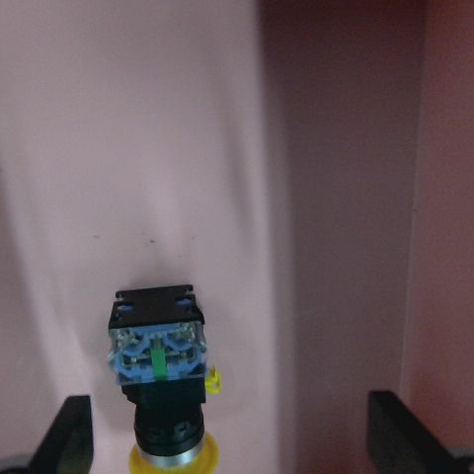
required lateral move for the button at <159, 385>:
left
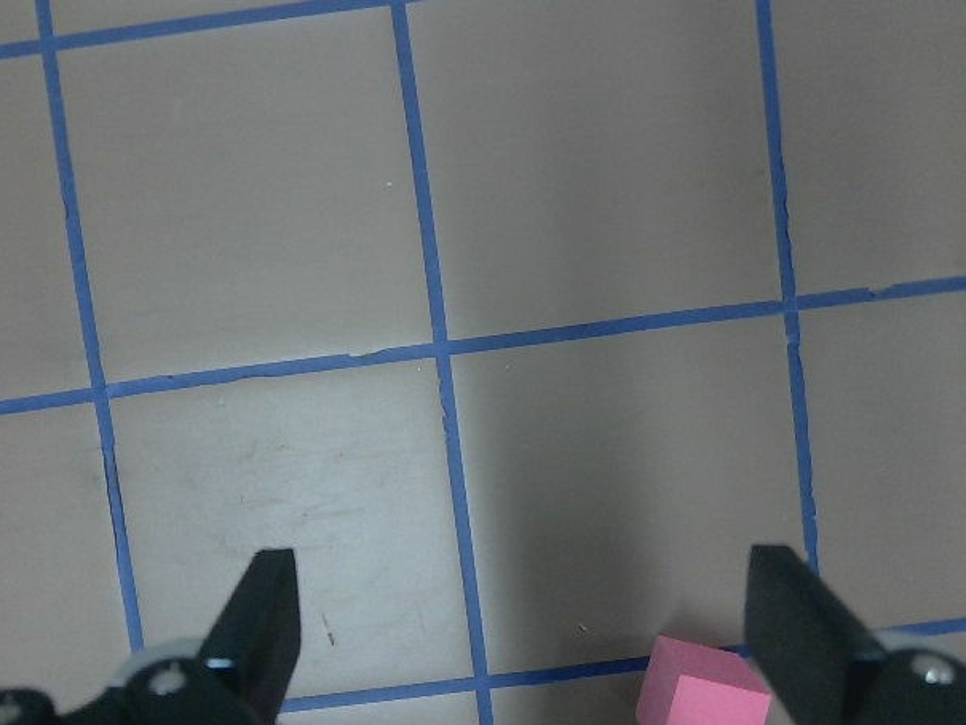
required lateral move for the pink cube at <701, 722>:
right
